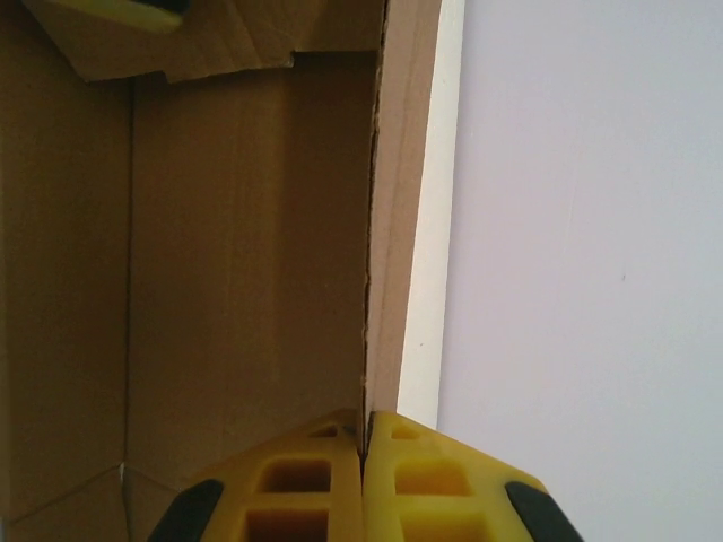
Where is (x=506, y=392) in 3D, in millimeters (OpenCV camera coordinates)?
(160, 137, 495)

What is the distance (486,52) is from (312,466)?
46.1cm

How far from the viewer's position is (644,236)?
1.296ft

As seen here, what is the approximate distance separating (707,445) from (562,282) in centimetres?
19.3

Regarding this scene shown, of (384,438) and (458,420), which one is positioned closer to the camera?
(384,438)

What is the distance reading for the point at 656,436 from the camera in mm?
422

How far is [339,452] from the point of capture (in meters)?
0.073

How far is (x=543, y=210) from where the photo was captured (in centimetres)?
43.7

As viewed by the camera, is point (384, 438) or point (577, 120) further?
point (577, 120)

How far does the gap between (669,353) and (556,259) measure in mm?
131

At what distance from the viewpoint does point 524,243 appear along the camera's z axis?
0.452m

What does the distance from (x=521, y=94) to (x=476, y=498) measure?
0.443m

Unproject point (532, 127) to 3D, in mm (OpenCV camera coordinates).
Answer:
(164, -140, 428)

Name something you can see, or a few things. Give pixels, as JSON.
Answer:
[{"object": "upright side wall", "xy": [390, 226]}]

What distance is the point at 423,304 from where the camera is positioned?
439 mm

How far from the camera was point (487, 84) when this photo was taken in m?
0.442

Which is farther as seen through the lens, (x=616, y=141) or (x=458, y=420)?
(x=458, y=420)

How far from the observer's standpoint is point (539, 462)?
495mm
